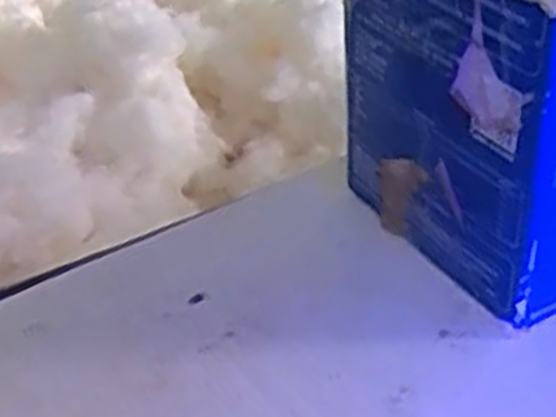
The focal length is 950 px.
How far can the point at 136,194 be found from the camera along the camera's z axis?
978mm

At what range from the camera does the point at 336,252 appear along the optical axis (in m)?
0.569

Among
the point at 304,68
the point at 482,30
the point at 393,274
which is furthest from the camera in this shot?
the point at 304,68

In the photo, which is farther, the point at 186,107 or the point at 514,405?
the point at 186,107

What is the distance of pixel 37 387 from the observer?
497 millimetres

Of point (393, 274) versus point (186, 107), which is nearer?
point (393, 274)

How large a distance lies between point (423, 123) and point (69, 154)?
54.0 cm

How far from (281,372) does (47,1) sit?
790mm

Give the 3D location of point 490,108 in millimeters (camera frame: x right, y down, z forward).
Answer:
(99, -47, 442)

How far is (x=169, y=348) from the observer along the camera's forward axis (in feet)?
1.680

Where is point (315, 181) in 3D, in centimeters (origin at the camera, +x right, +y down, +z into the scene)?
(2.5, -1.7, 62.6)

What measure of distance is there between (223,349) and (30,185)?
35.4cm

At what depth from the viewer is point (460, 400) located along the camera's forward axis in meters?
0.470

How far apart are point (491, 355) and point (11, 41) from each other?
28.42 inches

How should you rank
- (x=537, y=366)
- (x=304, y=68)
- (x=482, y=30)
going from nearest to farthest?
(x=482, y=30)
(x=537, y=366)
(x=304, y=68)

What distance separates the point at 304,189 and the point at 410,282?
0.113m

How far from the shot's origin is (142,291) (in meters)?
0.553

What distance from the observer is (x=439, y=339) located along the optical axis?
50.5 centimetres

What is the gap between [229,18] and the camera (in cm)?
111.5

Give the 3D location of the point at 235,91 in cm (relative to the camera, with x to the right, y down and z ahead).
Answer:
(-4.8, -13.3, 110.5)

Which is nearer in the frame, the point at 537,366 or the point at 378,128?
the point at 537,366

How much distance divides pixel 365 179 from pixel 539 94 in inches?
7.06

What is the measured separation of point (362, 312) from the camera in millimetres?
527
